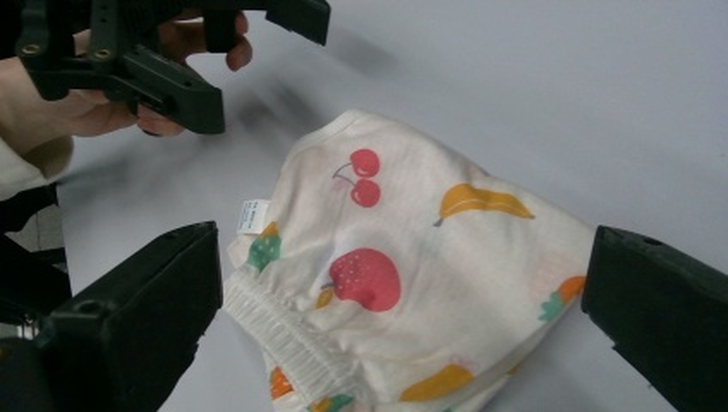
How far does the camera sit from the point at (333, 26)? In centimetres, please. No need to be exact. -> I'd say 31 cm.
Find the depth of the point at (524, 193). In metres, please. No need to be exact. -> That's 0.17 m.
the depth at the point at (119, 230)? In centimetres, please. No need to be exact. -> It's about 29 cm away.
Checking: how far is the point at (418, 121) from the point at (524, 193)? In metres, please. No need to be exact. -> It comes to 0.08 m.
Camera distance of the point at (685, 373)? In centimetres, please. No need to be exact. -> Roughly 6 cm.
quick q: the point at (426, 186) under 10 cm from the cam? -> No.
